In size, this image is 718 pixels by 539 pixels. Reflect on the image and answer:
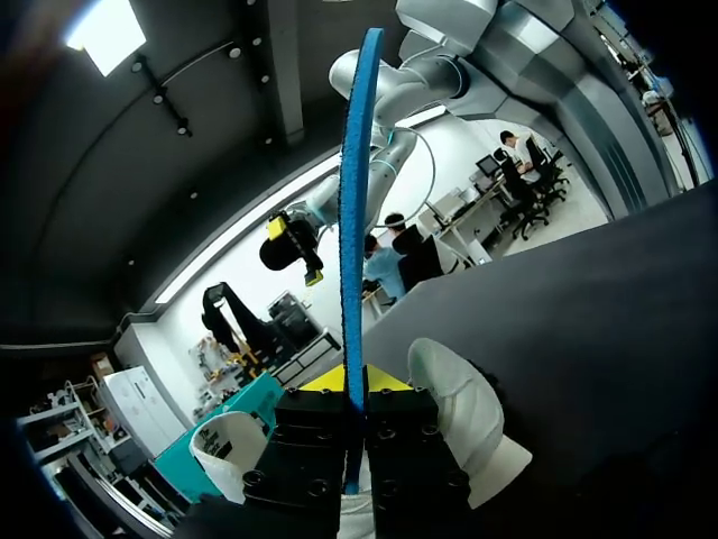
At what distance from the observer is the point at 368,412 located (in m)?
0.074

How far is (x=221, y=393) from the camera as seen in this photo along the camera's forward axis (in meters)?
2.649

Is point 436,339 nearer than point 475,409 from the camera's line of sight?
No

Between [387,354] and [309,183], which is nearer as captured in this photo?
[387,354]

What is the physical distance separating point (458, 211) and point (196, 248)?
12.067ft

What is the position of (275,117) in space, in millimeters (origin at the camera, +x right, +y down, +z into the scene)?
(-1055, -2027, 2430)

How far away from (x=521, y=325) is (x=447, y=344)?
0.467 feet

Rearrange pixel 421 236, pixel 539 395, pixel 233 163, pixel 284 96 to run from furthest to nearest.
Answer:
pixel 233 163
pixel 284 96
pixel 421 236
pixel 539 395

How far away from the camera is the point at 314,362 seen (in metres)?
3.073

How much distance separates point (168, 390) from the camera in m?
2.516

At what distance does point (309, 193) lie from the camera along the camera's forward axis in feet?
11.027

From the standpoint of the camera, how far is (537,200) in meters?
2.431

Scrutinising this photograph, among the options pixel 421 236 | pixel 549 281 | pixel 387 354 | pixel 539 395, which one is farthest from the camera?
pixel 421 236

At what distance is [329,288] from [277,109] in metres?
2.432

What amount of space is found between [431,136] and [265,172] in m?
3.084

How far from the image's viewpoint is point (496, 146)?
3926mm

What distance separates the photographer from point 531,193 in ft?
7.548

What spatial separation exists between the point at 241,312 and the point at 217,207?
5.603 feet

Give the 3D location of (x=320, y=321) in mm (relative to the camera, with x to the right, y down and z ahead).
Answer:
(-495, 623, 3101)

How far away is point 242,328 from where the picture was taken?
2218 millimetres

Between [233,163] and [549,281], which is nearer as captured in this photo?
[549,281]

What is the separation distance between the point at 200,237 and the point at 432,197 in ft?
11.870

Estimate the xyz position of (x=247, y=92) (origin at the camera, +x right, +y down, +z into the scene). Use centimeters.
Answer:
(-126.6, -209.6, 190.4)
